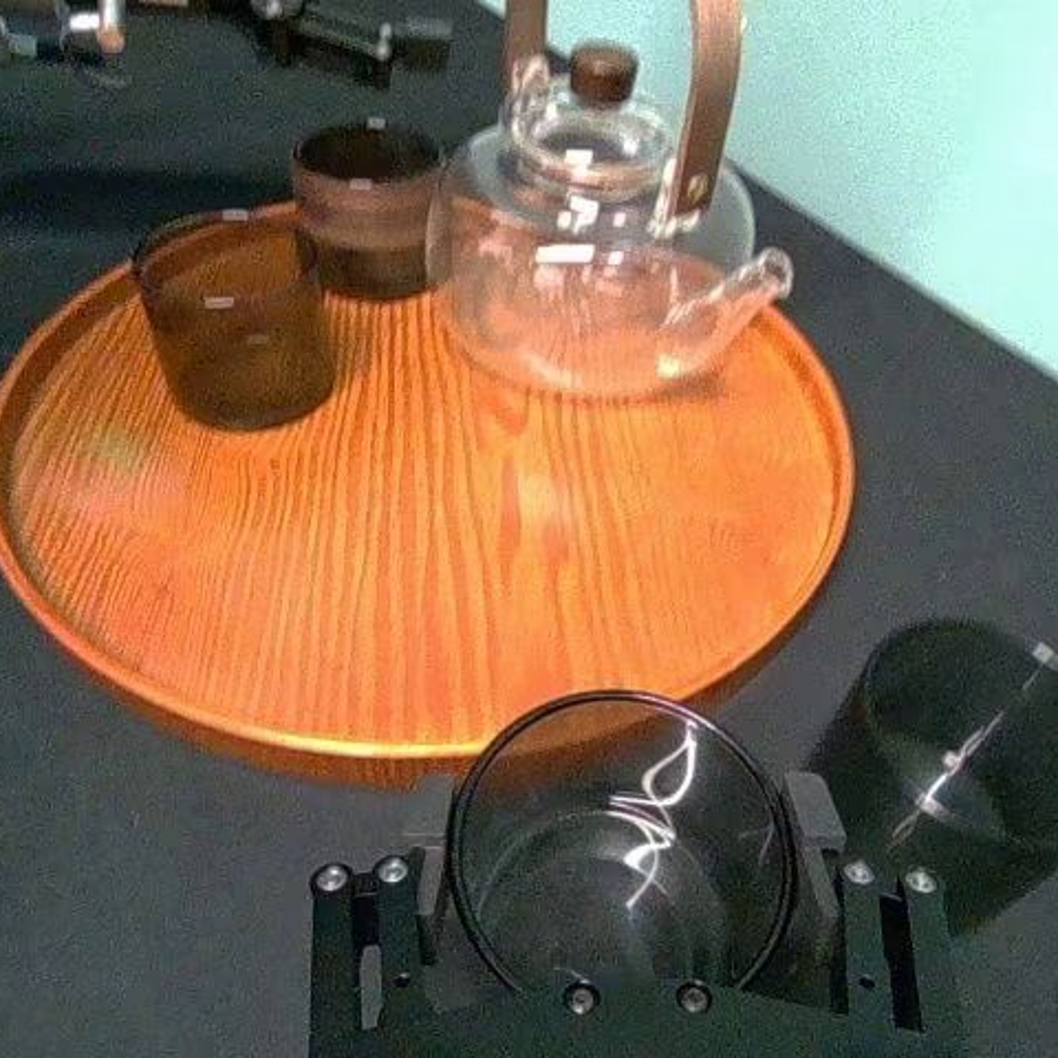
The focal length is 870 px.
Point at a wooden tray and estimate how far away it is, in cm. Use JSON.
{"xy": [347, 589], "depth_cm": 29.1}
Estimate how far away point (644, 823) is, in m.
0.20
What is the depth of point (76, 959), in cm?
20.8
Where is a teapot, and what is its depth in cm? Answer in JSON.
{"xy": [591, 230], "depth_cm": 32.8}
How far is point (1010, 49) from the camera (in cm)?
40.4
